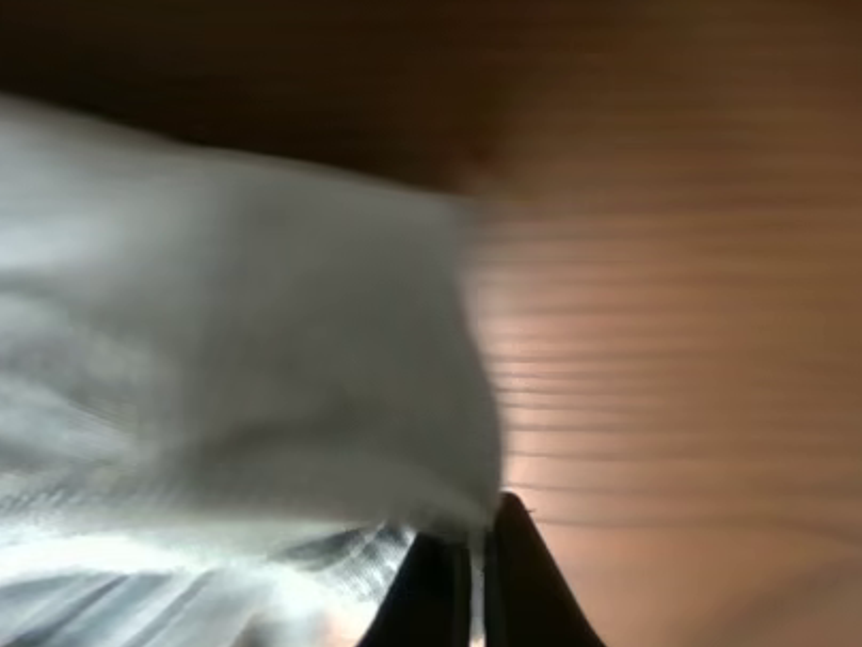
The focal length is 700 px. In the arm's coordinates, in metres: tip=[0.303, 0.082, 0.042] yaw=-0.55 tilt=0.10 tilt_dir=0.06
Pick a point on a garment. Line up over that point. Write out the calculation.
Garment: at (144, 383)
Spot straight below the gripper: (451, 377)
Offset right in the image ≈ -0.058 m
Offset up in the image ≈ 0.005 m
Image right, in the arm's axes = (cos(yaw), sin(yaw)) = (cos(-0.55), sin(-0.55)) = (0.853, -0.523)
Image up, in the arm's axes = (-sin(yaw), cos(yaw)) = (0.523, 0.853)
Move = offset right · image right + offset up · image up = -0.058 · (0.853, -0.523) + 0.005 · (0.523, 0.853) = (-0.047, 0.035) m
New position = tip + move = (0.303, 0.082) + (-0.047, 0.035) = (0.256, 0.117) m
Length of the move = √((-0.047)² + 0.035²) = 0.059 m
Lined up before moving (within 0.02 m)? 0.059 ≥ 0.02, so no
